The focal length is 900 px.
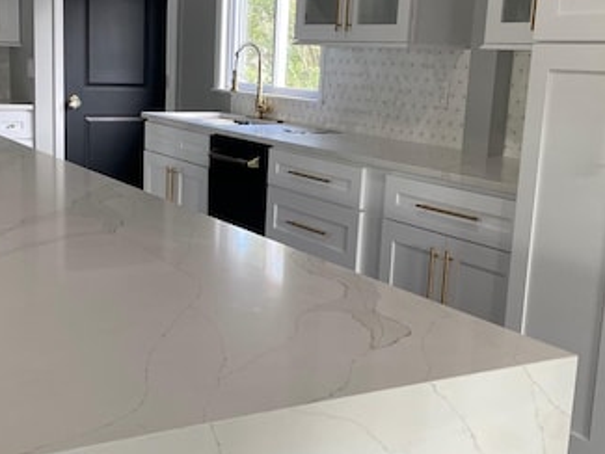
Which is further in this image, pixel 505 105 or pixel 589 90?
pixel 505 105

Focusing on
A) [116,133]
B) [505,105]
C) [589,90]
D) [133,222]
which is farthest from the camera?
[116,133]

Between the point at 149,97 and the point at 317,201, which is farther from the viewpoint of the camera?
the point at 149,97

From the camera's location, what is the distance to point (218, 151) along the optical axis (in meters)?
4.50

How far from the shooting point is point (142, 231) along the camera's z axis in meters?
1.98

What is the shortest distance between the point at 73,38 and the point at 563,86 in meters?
3.85

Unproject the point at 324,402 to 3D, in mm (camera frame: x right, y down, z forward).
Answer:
(26, 211, 1088)

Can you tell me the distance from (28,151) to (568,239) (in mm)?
1840

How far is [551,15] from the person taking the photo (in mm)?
2721

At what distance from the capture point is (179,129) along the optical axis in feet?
16.3

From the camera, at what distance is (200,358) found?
3.90 feet

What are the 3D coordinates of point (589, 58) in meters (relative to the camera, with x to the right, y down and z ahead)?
(0.80, -0.47, 2.62)

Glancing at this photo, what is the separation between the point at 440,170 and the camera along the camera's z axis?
3.25 meters

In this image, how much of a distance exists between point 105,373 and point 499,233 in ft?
6.99

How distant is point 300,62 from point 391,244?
6.58ft

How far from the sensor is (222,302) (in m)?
1.46

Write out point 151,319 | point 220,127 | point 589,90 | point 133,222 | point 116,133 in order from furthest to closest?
1. point 116,133
2. point 220,127
3. point 589,90
4. point 133,222
5. point 151,319

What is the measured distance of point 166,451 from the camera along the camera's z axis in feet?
3.21

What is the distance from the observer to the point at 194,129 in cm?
476

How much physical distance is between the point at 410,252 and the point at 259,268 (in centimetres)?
177

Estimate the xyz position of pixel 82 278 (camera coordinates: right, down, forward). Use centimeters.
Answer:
(-38, 9, 155)

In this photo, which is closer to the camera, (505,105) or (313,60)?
(505,105)

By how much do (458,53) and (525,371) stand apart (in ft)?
9.46
